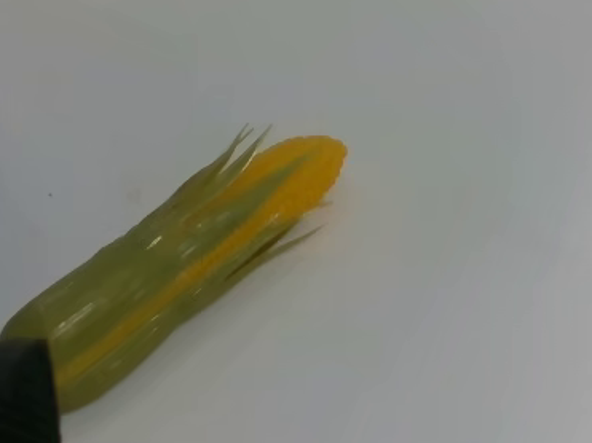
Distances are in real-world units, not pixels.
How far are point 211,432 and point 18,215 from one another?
15.4 cm

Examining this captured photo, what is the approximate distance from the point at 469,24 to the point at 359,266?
0.18m

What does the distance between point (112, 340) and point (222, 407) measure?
5.5cm

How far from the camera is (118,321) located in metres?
0.41

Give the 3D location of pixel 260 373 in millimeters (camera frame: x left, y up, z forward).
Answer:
(15, -66, 433)

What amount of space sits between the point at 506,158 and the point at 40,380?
411 mm

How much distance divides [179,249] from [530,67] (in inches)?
9.39

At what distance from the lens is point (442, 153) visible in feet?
1.65

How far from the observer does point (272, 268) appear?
18.35 inches

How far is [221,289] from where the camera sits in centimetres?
44.5

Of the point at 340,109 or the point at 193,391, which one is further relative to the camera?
the point at 340,109

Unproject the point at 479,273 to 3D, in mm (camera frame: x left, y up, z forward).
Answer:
(-87, -25, 458)

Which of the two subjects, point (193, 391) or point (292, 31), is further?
point (292, 31)

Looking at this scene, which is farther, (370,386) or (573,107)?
(573,107)

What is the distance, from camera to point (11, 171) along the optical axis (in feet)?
1.67

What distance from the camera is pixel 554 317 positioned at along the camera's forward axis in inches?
17.41

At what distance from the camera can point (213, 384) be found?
0.43m

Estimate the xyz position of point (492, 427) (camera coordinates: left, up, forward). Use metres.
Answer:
(-0.083, -0.087, 0.411)

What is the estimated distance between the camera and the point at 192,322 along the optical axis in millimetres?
450

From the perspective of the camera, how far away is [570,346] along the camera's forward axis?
0.43m

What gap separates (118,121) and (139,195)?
0.05 meters
